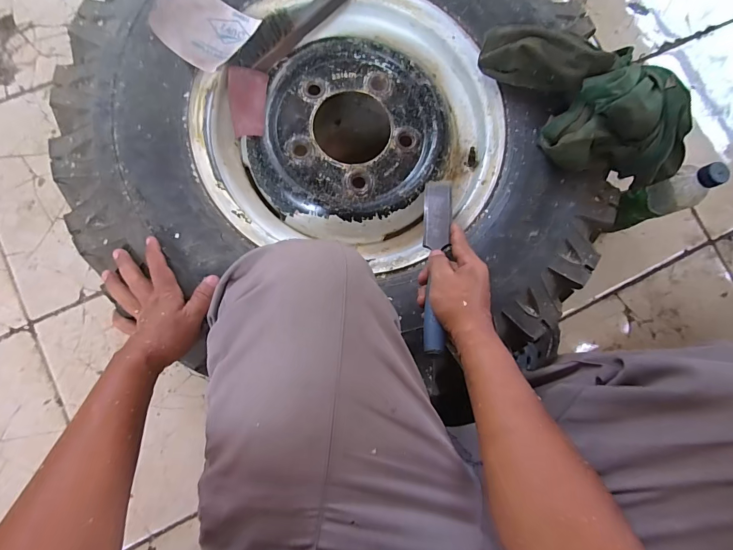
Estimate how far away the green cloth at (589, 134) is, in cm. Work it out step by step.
Edge pixels: (479, 56), (685, 146)
Real size ≈ 29.2 cm
Size in pixels = sqrt((685 - 479)^2 + (146 - 56)^2) = 225 px
Focal length ≈ 370 px
Distance from the camera = focal length * real size / size in pixels = 370 * 29.2 / 225 = 48.0 cm
